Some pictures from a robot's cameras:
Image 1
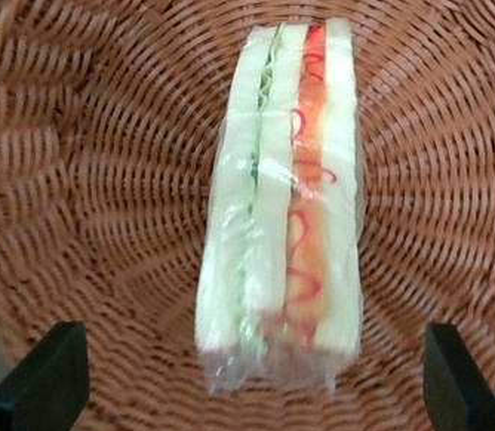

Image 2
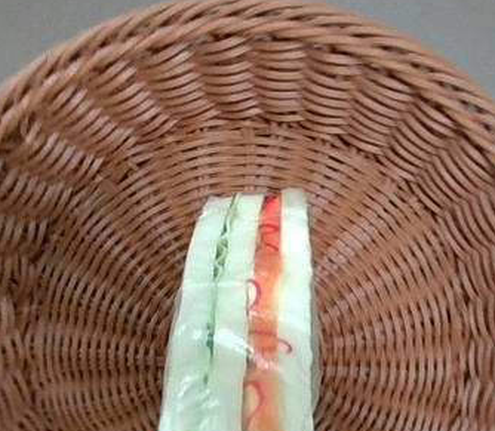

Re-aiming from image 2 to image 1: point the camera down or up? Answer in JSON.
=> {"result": "down"}
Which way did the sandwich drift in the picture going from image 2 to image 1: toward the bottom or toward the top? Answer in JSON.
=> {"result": "toward the top"}
